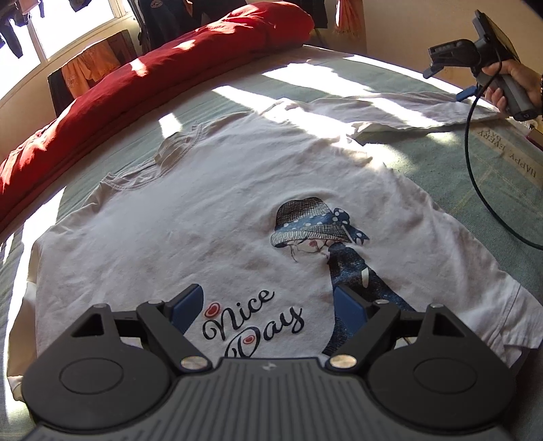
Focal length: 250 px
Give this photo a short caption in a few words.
Gripper over a shirt on a bed
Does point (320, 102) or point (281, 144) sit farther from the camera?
Point (320, 102).
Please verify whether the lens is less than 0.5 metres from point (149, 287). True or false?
True.
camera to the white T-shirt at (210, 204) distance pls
About 0.265 metres.
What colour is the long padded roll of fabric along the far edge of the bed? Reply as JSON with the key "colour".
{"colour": "red"}
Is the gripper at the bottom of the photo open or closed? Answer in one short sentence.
The gripper is open.
